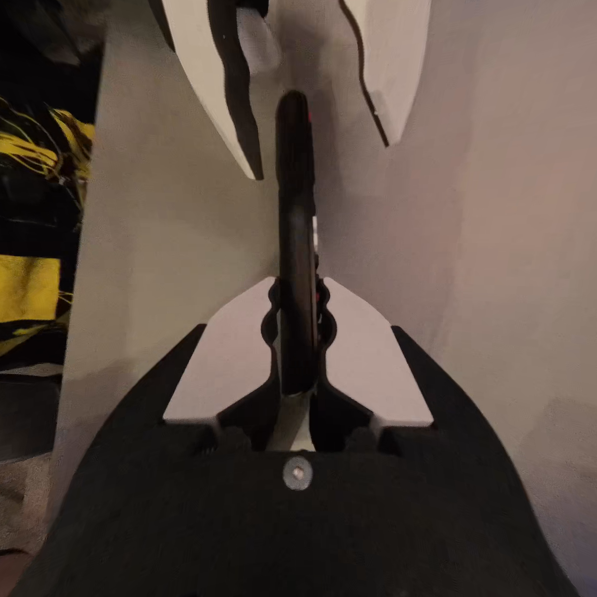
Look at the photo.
The range from the camera to the surface at [186, 125] is 21.3 cm.
The range from the camera to the surface at [143, 340] is 21.4 cm.
The range from the camera to the surface at [149, 224] is 21.8 cm.
The range from the camera to the surface at [486, 215] is 15.8 cm.
